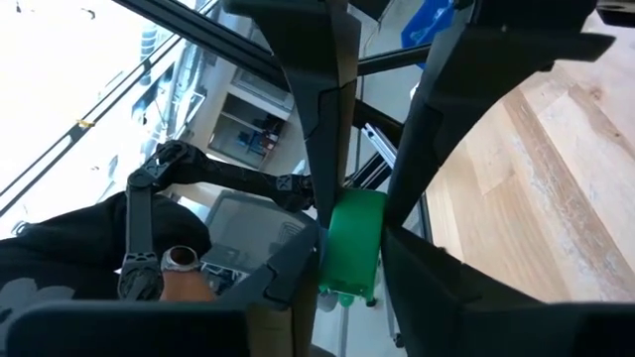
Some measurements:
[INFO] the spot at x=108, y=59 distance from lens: 3.5 meters
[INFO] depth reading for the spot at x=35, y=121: 2.9 meters
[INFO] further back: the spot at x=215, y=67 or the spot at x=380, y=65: the spot at x=215, y=67
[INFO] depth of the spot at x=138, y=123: 4.2 meters
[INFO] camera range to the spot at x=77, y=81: 3.2 meters
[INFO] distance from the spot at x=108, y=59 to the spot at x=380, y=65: 4.1 meters
